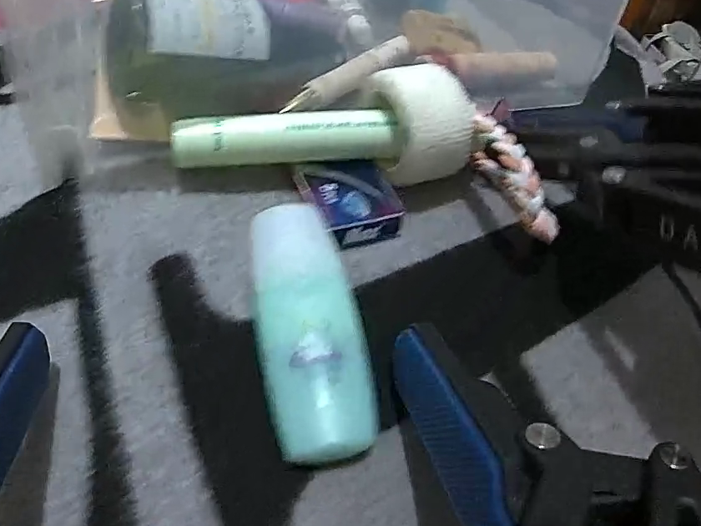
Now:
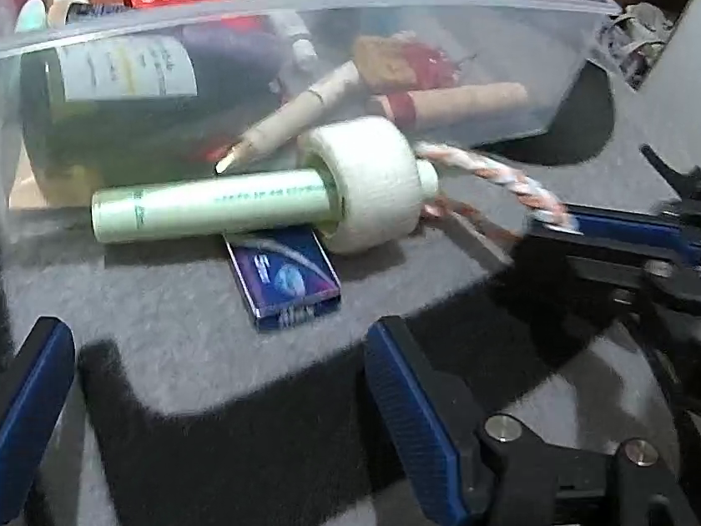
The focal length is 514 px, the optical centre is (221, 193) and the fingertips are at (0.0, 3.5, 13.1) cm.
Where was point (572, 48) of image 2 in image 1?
[602, 39]
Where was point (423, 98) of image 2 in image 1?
[467, 61]
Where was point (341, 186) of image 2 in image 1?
[403, 119]
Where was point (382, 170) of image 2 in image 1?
[439, 109]
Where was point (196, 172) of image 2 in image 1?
[267, 110]
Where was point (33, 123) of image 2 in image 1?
[118, 61]
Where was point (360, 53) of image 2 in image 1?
[409, 25]
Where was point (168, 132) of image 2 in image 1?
[241, 76]
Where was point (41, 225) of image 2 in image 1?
[118, 157]
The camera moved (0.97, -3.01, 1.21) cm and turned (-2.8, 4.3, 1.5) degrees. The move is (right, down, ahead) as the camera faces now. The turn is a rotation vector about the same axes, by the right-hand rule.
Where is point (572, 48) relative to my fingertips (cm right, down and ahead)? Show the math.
Same point in image 1: (602, 39)
Lens distortion: too large to triangulate
Depth ≈ 16.7 cm
Right of the camera ≈ 14.3 cm
Down from the camera ≈ -5.9 cm
From the fingertips = (right, down, depth) - fingertips = (14.3, -5.9, 16.7) - (0.0, 3.5, 13.1) = (14.3, -9.4, 3.6) cm
Would the fingertips close on that exact spot? no
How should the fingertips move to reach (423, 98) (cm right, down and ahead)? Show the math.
Same point in image 1: (467, 61)
Lens distortion: too large to triangulate
Depth ≈ 16.4 cm
Right of the camera ≈ 6.9 cm
Down from the camera ≈ -3.2 cm
From the fingertips = (right, down, depth) - fingertips = (6.9, -3.2, 16.4) - (0.0, 3.5, 13.1) = (6.9, -6.7, 3.3) cm
Would the fingertips close on that exact spot? no
